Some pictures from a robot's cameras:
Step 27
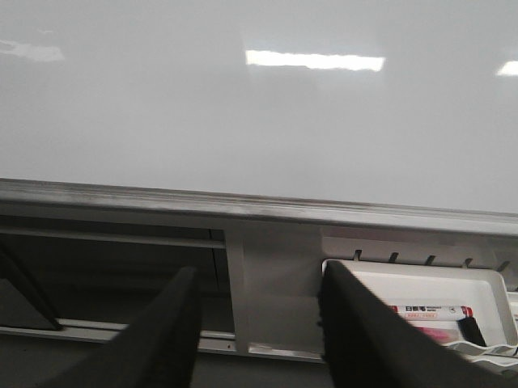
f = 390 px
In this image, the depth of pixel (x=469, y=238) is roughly 338 millimetres.
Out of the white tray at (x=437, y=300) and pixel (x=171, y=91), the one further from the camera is the white tray at (x=437, y=300).
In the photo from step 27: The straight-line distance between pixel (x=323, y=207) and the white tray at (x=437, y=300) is 202 millimetres.
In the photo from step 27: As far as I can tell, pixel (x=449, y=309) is 426 millimetres from the camera.
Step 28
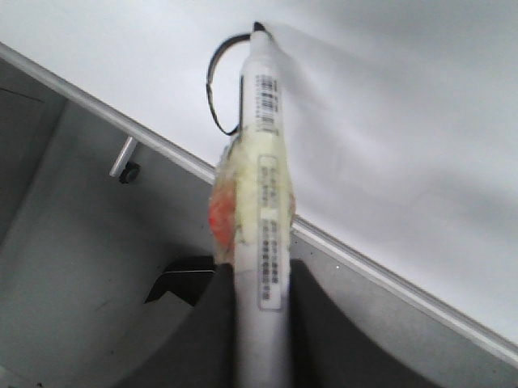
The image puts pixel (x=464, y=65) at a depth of 118 millimetres.
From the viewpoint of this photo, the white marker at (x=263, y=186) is 109 millimetres away.
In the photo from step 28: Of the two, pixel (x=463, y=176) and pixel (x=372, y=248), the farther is pixel (x=372, y=248).
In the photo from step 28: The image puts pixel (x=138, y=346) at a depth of 808 millimetres.
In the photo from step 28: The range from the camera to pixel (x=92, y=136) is 1304 millimetres.
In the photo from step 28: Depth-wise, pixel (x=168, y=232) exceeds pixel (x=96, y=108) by 914 millimetres.
